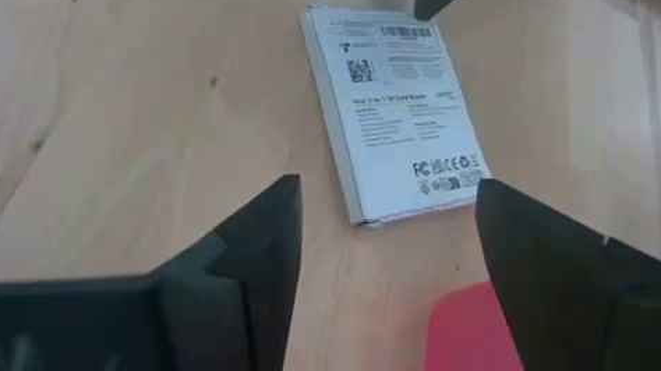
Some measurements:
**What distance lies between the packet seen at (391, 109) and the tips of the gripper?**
The packet seen at (391, 109) is 13.0 centimetres away.

